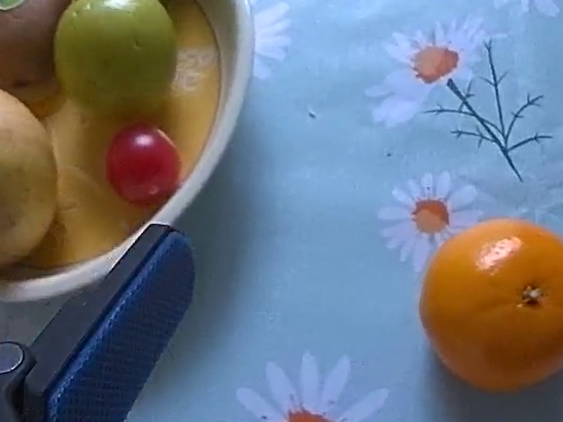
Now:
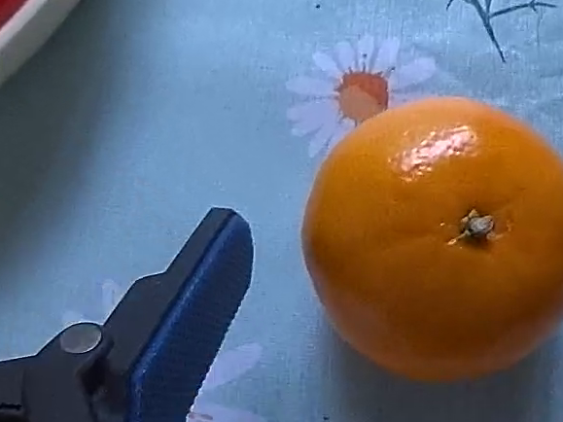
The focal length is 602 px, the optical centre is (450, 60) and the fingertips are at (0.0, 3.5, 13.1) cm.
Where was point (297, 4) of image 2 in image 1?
[373, 154]
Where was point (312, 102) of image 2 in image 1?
[398, 224]
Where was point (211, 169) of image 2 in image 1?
[335, 280]
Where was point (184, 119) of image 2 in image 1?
[307, 247]
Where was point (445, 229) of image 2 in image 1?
[515, 299]
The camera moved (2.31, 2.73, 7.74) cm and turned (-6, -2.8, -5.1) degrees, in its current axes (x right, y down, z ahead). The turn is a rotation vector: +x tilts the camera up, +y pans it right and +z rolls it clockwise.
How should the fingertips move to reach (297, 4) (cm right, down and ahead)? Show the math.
Match in image 1: (373, 154)
Lens distortion: small
With the camera's turn undone = (373, 154) rotated by (6, 2.8, 5.1) degrees = (398, 84)
Shift in x = 398 - 297 = 101 px
Pixels from centre = 398 - 450 = -52 px
Depth = (focal length * move right - pixels from centre * move ahead) / shift = (602 * 2.31 - (-52) * 7.74) / 101 = (1390.62 - (-402.48)) / 101 = 1793.1 / 101 = 17.8 cm
Right of the camera = (x - centre x) * depth / focal length = (297 - 450) * 17.8 / 602 = -4.5 cm
Down from the camera = (y - centre y) * depth / focal length = (4 - 60) * 17.8 / 602 = -1.7 cm
From the fingertips = (right, down, depth) - fingertips = (-4.5, -1.7, 17.8) - (0.0, 3.5, 13.1) = (-4.5, -5.2, 4.7) cm
Between the fingers? no
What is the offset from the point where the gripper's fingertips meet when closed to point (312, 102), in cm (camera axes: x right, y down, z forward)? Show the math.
Match in image 1: (398, 224)
Lens distortion: small
With the camera's turn undone = (398, 224) rotated by (6, 2.8, 5.1) degrees = (417, 154)
Shift in x = 417 - 312 = 105 px
Pixels from centre = 417 - 450 = -33 px
Depth = (focal length * move right - pixels from centre * move ahead) / shift = (602 * 2.31 - (-33) * 7.74) / 105 = (1390.62 - (-255.42)) / 105 = 1646.04 / 105 = 15.7 cm
Right of the camera = (x - centre x) * depth / focal length = (312 - 450) * 15.7 / 602 = -3.6 cm
Down from the camera = (y - centre y) * depth / focal length = (102 - 60) * 15.7 / 602 = 1.1 cm
From the fingertips = (right, down, depth) - fingertips = (-3.6, 1.1, 15.7) - (0.0, 3.5, 13.1) = (-3.6, -2.4, 2.6) cm
Between the fingers? no
